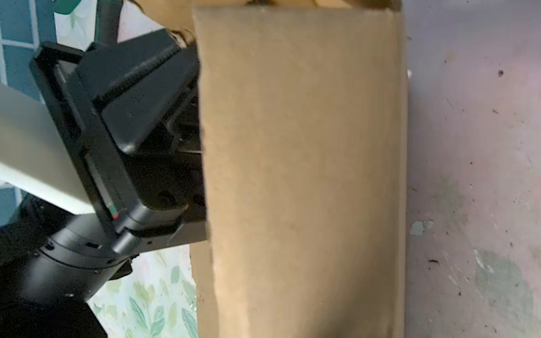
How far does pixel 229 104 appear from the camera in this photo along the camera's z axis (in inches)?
3.63

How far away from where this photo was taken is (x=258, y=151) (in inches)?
3.57

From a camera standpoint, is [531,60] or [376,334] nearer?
[376,334]

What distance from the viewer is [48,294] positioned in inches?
9.39

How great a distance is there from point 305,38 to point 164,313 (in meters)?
0.48

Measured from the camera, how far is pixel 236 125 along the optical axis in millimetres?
92

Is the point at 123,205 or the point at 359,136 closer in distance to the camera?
the point at 359,136

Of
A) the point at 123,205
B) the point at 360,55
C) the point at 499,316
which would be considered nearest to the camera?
the point at 360,55

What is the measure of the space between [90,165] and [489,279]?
216mm

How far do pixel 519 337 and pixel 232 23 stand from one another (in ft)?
0.74

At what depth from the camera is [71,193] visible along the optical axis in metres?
0.18

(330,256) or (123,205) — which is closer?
(330,256)

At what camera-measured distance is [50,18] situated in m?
0.70

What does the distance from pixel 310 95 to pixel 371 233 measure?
0.03 m

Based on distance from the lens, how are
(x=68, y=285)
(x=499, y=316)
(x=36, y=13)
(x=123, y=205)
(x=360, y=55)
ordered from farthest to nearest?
(x=36, y=13) > (x=68, y=285) > (x=499, y=316) > (x=123, y=205) > (x=360, y=55)

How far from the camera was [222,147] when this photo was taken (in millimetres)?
95

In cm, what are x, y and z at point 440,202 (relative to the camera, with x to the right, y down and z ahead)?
(11.1, 2.1, 22.3)

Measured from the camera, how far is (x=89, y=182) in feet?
0.61

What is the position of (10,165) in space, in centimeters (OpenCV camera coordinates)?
(-8.3, 0.0, 15.8)

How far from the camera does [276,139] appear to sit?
0.290 ft

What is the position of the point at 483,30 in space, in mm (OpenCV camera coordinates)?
(123, -77, 196)

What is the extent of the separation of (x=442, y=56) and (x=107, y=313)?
1.949ft

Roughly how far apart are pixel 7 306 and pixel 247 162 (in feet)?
0.68
